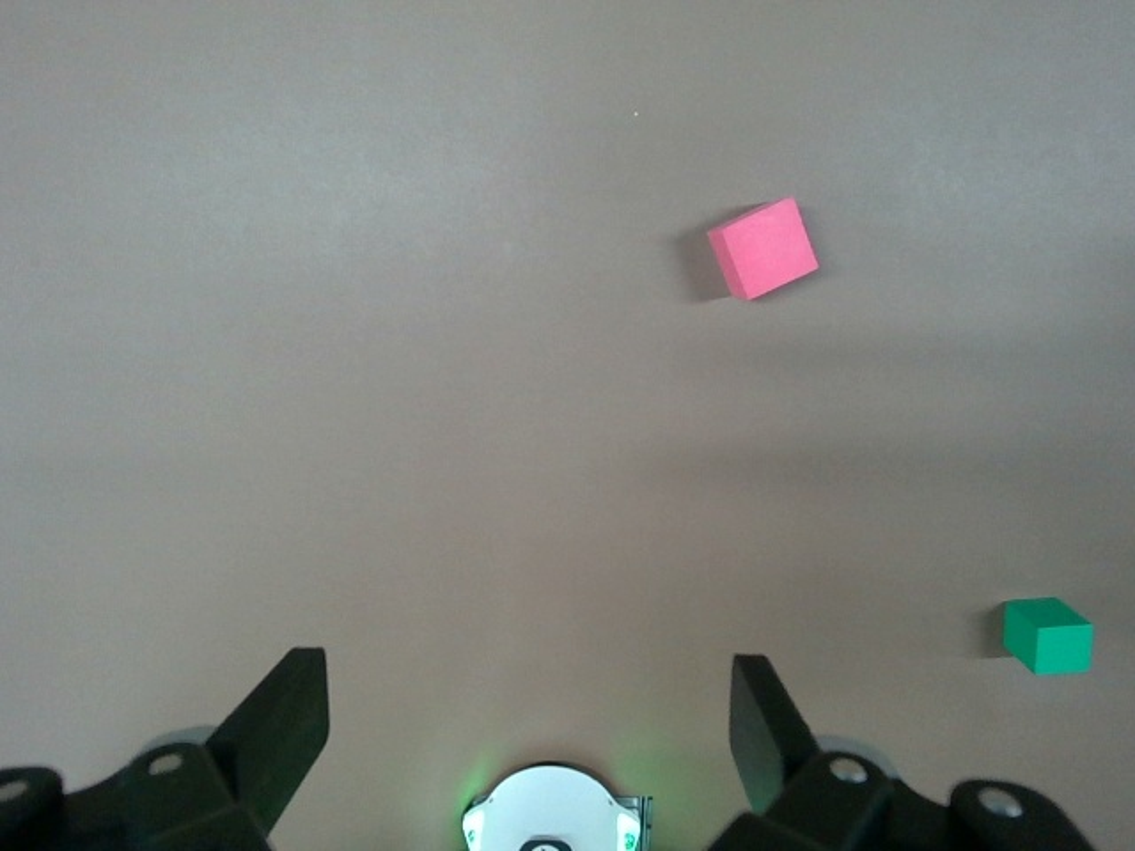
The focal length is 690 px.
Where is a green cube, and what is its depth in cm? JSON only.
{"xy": [1047, 633], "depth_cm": 61.7}
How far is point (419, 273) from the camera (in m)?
0.59
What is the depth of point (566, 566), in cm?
65.9
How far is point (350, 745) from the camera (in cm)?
71.4
